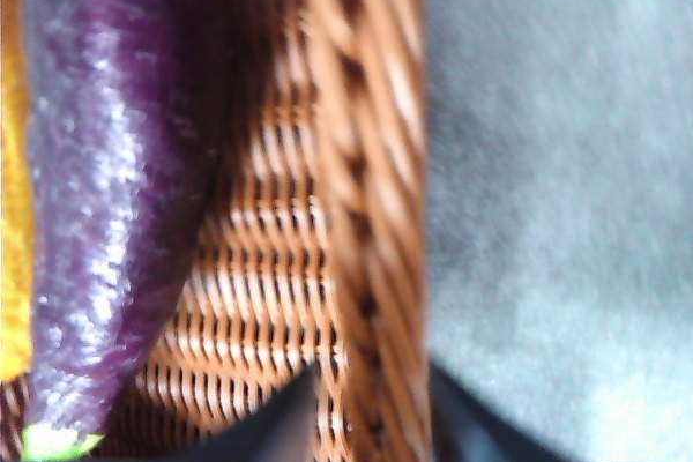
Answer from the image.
> The eggplant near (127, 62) lands on which side, left or right, if the image is flipped side-to-side?
Right.
> To push the eggplant toward the gripper, which side of it should your hand go on, left or right, as seen from the camera?
Left.
